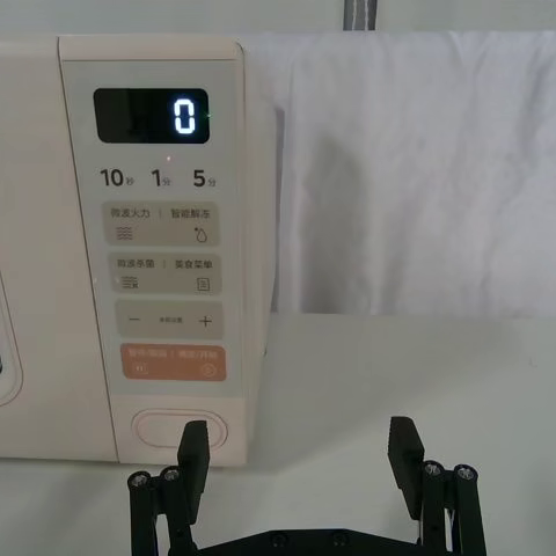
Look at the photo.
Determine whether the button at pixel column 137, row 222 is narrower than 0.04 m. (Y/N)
Y
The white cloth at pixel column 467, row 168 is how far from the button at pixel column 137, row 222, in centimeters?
44.3 cm
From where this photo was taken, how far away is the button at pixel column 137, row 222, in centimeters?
22.8 cm
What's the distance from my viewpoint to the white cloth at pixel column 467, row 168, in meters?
0.540 m
